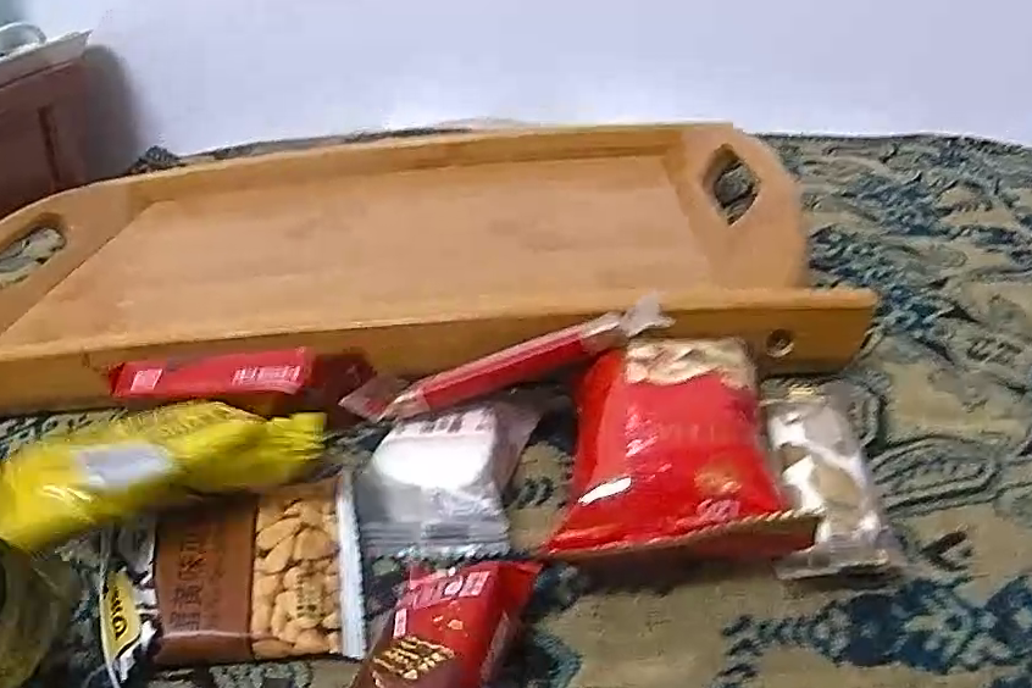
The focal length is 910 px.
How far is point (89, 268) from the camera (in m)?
0.427
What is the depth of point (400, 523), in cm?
22.3
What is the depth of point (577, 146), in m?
0.463
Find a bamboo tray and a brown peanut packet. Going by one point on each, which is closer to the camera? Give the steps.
Bamboo tray: pixel (417, 255), depth ~ 36.7 cm
Brown peanut packet: pixel (262, 575), depth ~ 20.9 cm
Comparison: 20.9 < 36.7
Answer: brown peanut packet
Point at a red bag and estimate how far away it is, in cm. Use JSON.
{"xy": [669, 470], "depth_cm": 19.3}
